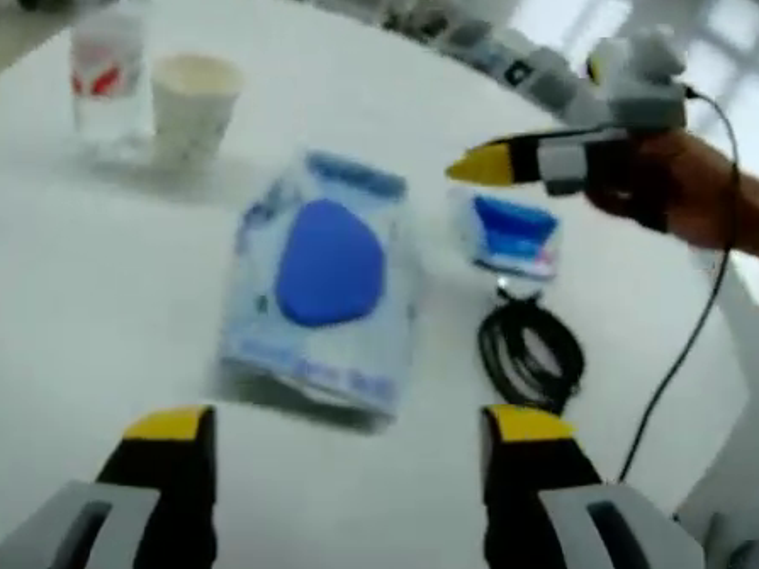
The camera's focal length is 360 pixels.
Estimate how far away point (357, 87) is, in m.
0.495
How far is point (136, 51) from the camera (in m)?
0.184
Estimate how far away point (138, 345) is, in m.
0.171
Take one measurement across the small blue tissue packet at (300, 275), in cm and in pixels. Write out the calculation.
Physical size ≈ 13.6 cm
Opposite edges: (233, 265), (420, 294)
Size in pixels = √((420 - 233)² + (294 - 265)²) = 189 px
